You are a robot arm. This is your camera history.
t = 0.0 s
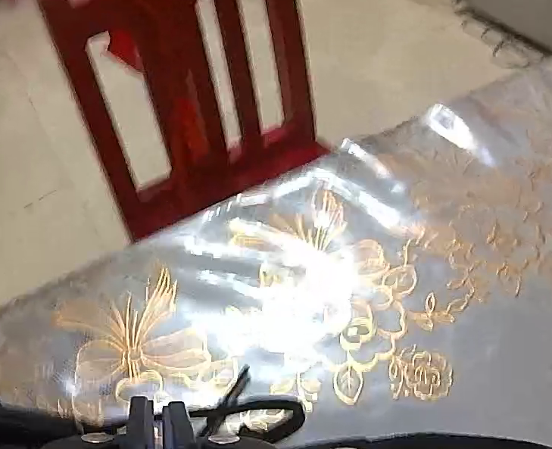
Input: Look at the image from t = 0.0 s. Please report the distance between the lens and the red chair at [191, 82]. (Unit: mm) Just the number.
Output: 784
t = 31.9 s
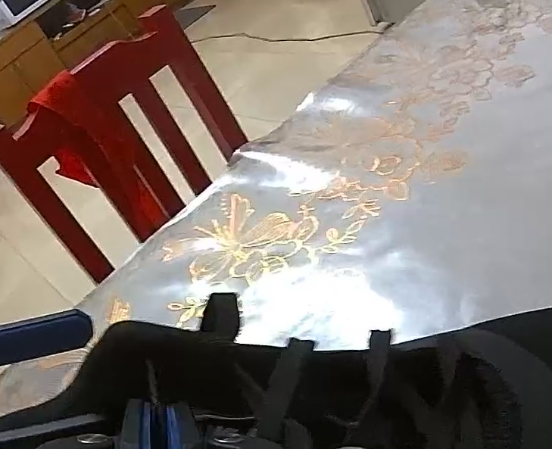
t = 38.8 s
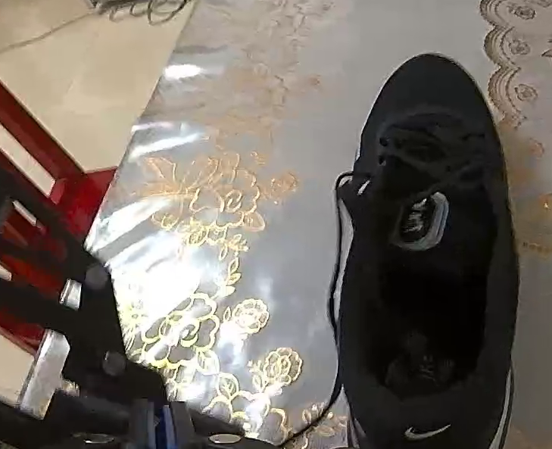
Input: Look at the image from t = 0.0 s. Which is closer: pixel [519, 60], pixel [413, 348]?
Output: pixel [413, 348]
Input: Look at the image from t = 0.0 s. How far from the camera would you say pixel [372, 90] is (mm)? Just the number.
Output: 1770
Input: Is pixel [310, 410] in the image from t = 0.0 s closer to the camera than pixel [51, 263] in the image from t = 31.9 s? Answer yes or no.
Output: Yes.
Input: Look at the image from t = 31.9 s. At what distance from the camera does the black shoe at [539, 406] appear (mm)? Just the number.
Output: 157
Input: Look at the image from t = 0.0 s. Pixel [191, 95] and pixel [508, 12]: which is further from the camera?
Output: pixel [508, 12]
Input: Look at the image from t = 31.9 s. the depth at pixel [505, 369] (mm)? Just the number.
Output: 167
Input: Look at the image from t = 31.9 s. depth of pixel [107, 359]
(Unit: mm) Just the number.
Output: 179
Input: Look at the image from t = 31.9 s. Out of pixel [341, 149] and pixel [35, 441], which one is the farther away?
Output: pixel [341, 149]
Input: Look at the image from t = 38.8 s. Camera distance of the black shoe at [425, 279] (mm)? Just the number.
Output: 254
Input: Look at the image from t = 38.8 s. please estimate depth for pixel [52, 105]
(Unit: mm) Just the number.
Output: 1972
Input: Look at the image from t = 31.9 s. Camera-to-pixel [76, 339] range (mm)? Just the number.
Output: 241
